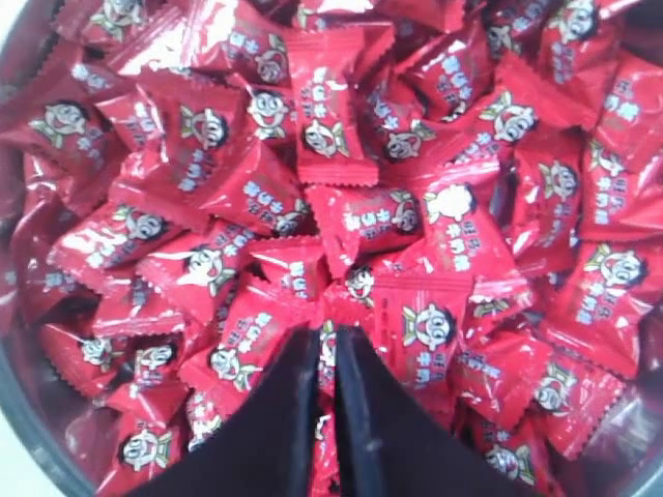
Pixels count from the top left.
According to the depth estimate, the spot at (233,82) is 157 millimeters from the camera.
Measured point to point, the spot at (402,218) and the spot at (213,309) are 66 millimeters apart.
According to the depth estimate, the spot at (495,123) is 153 millimeters from the camera.
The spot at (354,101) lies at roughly 147 millimeters from the camera.
